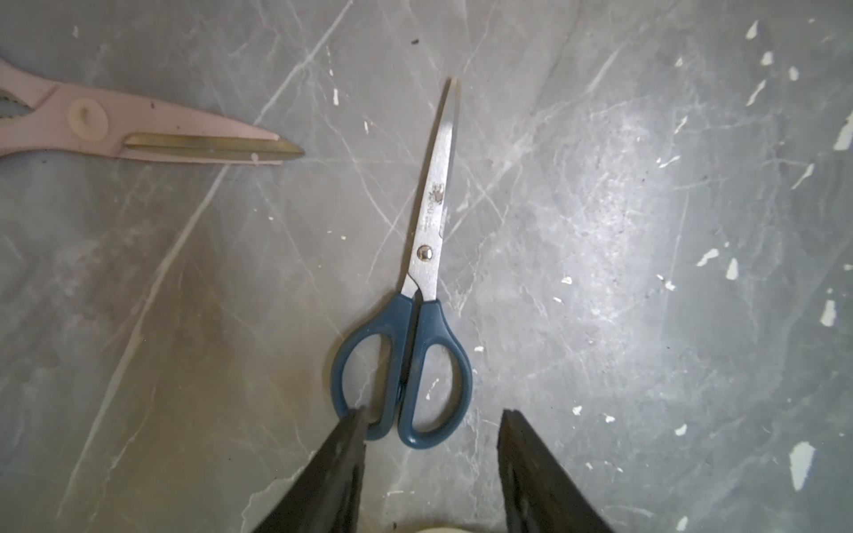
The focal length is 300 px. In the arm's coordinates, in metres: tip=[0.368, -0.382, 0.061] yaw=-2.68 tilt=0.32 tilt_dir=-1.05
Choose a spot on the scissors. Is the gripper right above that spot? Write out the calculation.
Scissors: at (424, 332)
Where the gripper would land: (431, 351)
Offset right in the picture ≈ -0.003 m
Offset up in the picture ≈ 0.009 m
Picture right, in the arm's axes = (cos(yaw), sin(yaw)) = (cos(-2.68), sin(-2.68)) = (-0.895, -0.445)
Picture up, in the arm's axes = (-sin(yaw), cos(yaw)) = (0.445, -0.895)
Move = offset right × picture right + offset up × picture up = -0.003 × (-0.895, -0.445) + 0.009 × (0.445, -0.895) = (0.007, -0.007) m
New position = tip + move = (0.368, -0.382) + (0.007, -0.007) = (0.375, -0.389) m
Distance to move = √(0.007² + (-0.007)²) = 0.010 m
Lined up (within 0.02 m)? 0.010 < 0.02, so yes
